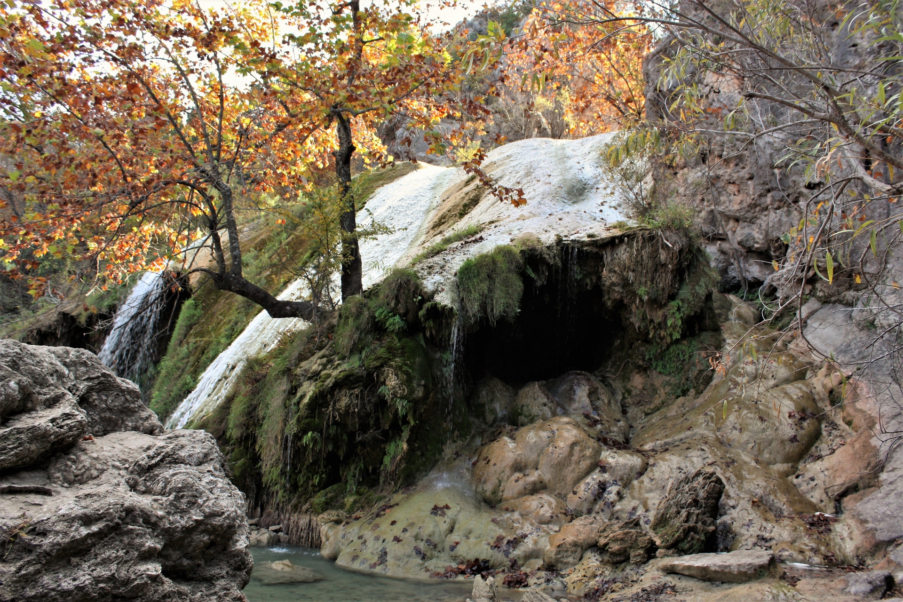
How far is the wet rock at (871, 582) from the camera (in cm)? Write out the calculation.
Edge pixels: (846, 584), (894, 584)
Real span ~ 35.9 cm
Span in the image = 894 - 846 = 48 px
Focal length ~ 530 px
Distance from the camera = focal length * real span / span in the image = 530 * 35.9 / 48 = 396.4 cm
